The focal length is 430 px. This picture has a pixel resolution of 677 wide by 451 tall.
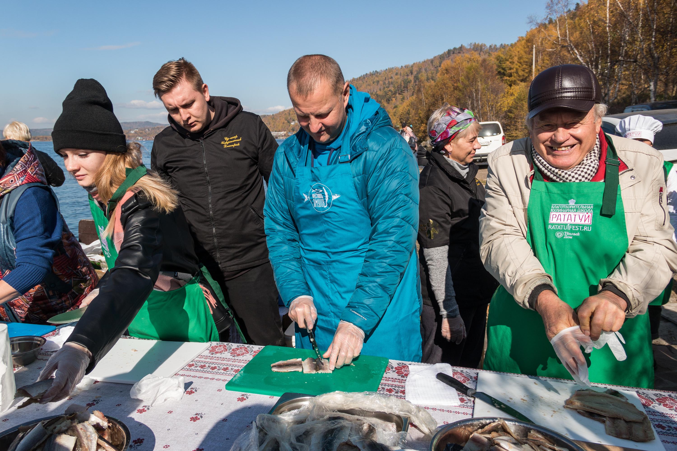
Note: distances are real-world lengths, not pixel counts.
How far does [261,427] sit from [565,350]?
0.98m

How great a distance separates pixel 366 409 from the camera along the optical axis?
126cm

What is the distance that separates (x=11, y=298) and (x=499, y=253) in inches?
95.6

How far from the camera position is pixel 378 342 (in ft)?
6.57

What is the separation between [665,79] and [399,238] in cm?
2906

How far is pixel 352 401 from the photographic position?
129cm

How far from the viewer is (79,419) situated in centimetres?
120

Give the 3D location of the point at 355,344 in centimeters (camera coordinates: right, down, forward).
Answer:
(7, 47, 169)

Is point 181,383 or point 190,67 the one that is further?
point 190,67

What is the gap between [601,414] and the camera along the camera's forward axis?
127 cm

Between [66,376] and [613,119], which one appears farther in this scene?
[613,119]

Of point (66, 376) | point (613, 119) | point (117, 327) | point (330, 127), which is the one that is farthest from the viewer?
point (613, 119)

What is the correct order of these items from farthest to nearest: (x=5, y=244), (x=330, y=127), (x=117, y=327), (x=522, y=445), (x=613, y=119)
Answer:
(x=613, y=119)
(x=5, y=244)
(x=330, y=127)
(x=117, y=327)
(x=522, y=445)

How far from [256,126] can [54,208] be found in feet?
4.91

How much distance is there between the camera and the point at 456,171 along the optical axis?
284cm

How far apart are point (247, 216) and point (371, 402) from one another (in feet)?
7.36

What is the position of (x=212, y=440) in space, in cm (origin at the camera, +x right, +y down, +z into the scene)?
(-38, 64, 129)

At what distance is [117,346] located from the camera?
79.1 inches

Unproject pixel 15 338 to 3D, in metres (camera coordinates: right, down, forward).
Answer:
(-1.48, 0.52, 1.98)

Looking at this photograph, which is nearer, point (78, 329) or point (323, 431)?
point (323, 431)

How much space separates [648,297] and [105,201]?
2.23m

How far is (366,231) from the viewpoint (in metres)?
1.97

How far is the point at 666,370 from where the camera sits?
3406 millimetres
